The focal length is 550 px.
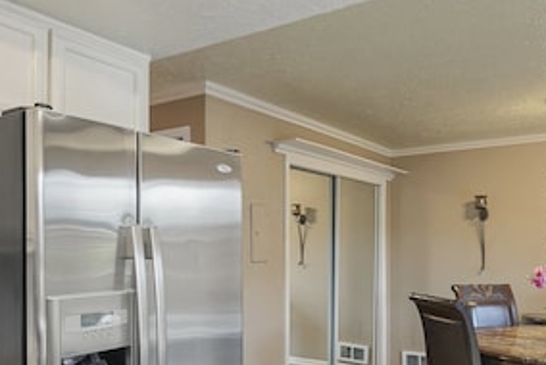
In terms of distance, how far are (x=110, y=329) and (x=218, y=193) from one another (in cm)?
64

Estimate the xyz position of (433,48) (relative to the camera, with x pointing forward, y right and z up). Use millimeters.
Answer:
(2968, 807, 666)

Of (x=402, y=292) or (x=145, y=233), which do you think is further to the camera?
(x=402, y=292)

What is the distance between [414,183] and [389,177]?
0.32 metres

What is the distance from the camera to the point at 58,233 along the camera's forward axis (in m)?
1.36

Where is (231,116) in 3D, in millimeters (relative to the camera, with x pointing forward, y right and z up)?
(3641, -281, 418)

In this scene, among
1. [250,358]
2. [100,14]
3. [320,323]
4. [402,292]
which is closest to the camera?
[100,14]

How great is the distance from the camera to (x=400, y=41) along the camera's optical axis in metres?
2.85

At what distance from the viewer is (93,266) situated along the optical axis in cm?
145

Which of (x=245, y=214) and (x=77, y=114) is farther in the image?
(x=245, y=214)

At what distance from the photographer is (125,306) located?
4.94ft

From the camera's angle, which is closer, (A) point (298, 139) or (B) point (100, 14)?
(B) point (100, 14)

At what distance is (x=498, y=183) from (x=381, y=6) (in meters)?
3.39

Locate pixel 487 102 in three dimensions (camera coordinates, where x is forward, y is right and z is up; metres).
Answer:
(4.07, 1.49, 0.54)

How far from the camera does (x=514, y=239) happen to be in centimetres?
516

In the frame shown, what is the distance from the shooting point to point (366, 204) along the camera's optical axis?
5409mm

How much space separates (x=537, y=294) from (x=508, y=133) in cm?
145

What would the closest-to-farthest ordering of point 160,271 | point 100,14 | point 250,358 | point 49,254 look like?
point 49,254 → point 160,271 → point 100,14 → point 250,358

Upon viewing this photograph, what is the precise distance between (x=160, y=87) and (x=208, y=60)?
0.61 m

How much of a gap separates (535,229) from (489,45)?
2.73 meters

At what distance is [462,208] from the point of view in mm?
5468

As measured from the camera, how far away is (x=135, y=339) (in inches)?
59.2

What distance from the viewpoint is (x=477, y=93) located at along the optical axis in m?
3.82
